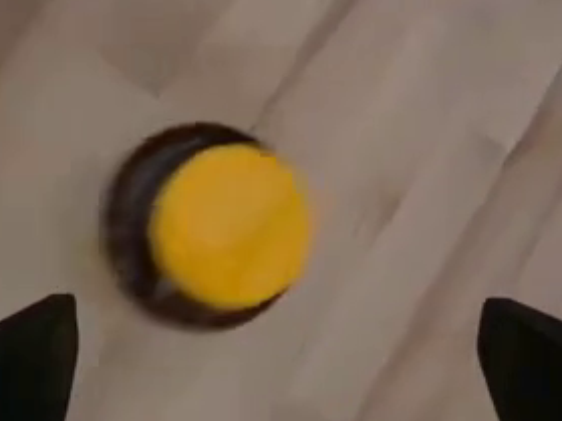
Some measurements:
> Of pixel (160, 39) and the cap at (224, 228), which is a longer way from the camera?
pixel (160, 39)
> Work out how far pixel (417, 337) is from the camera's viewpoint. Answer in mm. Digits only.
365
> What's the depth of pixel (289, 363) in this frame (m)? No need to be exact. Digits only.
0.34
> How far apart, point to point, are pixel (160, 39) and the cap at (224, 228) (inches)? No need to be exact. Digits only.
6
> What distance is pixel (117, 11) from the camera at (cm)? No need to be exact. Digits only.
31
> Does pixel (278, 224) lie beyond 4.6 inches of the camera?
yep
